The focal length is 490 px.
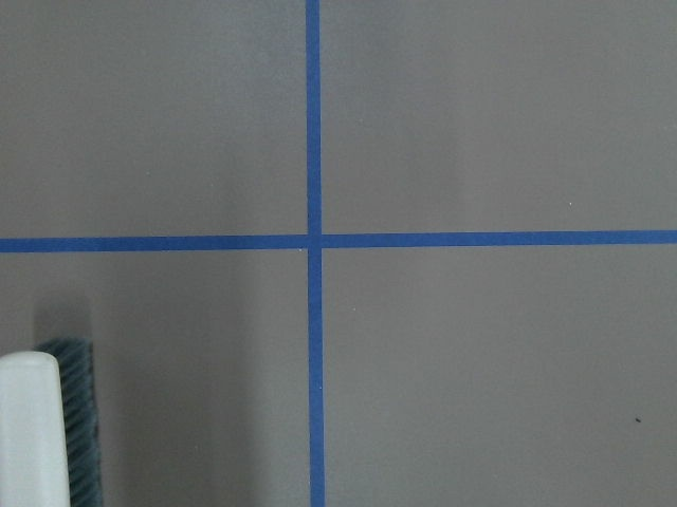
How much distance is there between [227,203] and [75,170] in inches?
4.18

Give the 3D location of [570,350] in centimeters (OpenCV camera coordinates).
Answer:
(16.5, 7.0, 34.9)

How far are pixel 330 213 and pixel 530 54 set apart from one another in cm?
18.4

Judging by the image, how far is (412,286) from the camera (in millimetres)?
345

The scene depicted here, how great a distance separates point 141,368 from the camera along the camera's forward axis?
13.23 inches

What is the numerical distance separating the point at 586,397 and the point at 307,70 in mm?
306

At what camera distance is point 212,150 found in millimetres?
340

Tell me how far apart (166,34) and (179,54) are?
0.055ft

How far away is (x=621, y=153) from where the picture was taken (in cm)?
35.2

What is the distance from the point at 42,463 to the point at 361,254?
23.0 centimetres

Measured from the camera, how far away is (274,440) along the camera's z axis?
1.111 feet

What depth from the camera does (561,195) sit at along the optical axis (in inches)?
13.78

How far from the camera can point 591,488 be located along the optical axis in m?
0.35

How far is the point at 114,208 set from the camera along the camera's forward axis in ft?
1.10

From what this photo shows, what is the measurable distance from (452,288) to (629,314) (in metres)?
0.13

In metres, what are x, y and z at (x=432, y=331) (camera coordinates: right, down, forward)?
(0.065, 0.056, 0.345)

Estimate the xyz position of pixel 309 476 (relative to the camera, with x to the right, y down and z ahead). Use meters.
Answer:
(-0.021, 0.156, 0.339)

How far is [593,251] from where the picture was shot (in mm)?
350
